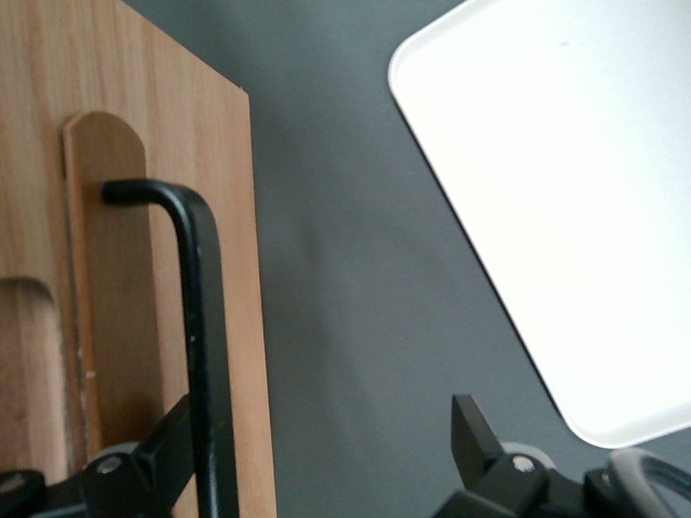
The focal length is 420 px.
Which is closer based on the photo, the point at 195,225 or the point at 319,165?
the point at 195,225

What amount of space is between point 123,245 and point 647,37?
394mm

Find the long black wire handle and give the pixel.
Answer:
(194, 323)

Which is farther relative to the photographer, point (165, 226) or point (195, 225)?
point (165, 226)

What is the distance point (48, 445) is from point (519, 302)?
0.33m

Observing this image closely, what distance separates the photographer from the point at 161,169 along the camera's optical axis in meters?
0.18

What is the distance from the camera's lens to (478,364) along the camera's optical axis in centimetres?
36.6

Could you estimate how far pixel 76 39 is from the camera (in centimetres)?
13.9

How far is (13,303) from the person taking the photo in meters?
0.12

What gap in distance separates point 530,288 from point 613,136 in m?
0.14

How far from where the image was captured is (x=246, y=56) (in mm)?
398

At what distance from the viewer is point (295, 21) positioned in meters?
0.39

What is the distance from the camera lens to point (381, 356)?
38.7 centimetres

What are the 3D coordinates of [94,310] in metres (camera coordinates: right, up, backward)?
(-0.080, -0.016, -0.129)

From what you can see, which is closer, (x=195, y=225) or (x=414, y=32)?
(x=195, y=225)

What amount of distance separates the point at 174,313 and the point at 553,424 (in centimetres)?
32.8

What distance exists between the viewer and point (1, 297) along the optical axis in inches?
4.68

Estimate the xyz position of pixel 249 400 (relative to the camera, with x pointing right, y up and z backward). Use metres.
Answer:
(-0.060, -0.085, -0.249)
